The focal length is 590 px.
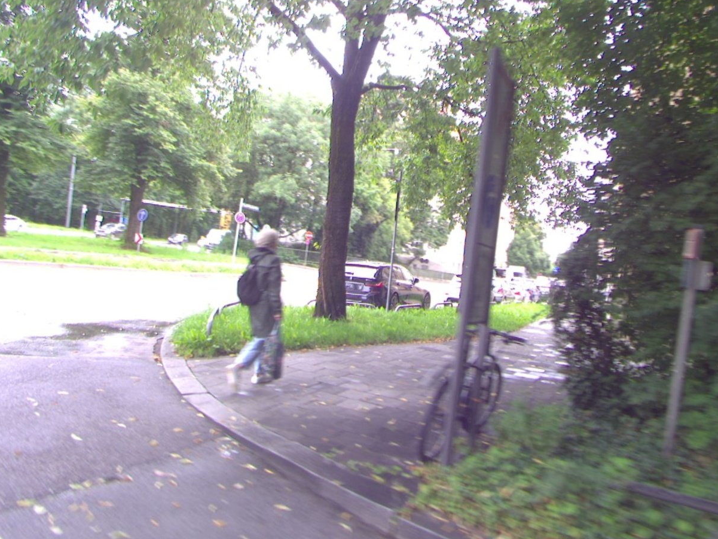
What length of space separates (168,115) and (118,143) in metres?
3.82

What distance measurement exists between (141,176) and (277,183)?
15.2 metres

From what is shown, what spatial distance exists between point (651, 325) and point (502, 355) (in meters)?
1.31

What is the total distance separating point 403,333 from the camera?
10.8 metres

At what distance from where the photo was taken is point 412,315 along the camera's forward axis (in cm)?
1465

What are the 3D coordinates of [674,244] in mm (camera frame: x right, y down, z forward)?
(2630, -200, 4856)

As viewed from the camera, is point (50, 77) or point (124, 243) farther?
point (124, 243)

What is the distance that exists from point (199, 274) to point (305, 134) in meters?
26.3

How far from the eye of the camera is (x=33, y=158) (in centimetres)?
3173

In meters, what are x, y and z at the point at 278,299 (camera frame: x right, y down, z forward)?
(-0.82, 0.30, 6.04)

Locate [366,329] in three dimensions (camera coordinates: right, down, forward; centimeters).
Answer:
(13, 102, 1039)

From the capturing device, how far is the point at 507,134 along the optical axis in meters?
4.61

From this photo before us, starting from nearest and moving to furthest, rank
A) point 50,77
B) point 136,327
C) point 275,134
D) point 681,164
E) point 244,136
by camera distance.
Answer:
point 50,77 → point 681,164 → point 136,327 → point 244,136 → point 275,134

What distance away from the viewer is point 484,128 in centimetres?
406

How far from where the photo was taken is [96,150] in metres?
36.9

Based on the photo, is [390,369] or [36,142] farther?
[36,142]

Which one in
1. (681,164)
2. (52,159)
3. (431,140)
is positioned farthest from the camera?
(52,159)

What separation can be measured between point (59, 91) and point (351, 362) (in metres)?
4.70

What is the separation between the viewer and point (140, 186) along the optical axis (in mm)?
34007

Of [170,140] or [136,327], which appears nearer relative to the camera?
[136,327]

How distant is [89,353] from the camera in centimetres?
3459

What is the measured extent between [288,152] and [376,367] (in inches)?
1598

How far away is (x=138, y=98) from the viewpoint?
35595 millimetres
